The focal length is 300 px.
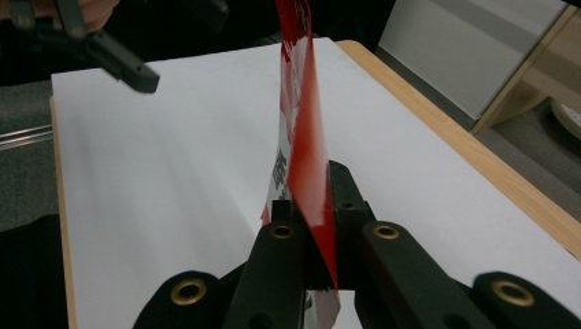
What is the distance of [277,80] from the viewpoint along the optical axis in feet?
1.664

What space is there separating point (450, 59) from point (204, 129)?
4.619ft

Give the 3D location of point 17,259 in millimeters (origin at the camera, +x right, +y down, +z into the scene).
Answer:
(-340, 118, 369)

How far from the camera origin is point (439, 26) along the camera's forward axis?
4.572ft

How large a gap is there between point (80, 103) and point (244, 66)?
257mm

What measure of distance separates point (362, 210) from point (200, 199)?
0.941ft

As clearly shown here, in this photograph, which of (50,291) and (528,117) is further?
(528,117)

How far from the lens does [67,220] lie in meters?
0.305

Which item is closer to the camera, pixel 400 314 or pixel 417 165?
pixel 400 314

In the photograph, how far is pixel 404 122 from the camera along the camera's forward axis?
47.2cm

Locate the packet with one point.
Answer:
[306, 137]

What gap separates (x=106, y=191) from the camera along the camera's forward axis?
1.086 feet

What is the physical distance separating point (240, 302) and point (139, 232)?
29.5 centimetres

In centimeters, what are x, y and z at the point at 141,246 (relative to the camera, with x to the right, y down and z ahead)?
(-14.7, 8.1, 29.6)

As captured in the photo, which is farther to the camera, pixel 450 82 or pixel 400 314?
pixel 450 82

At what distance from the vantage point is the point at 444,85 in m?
1.485

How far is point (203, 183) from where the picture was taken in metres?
0.353

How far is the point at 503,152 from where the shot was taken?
1.380 metres
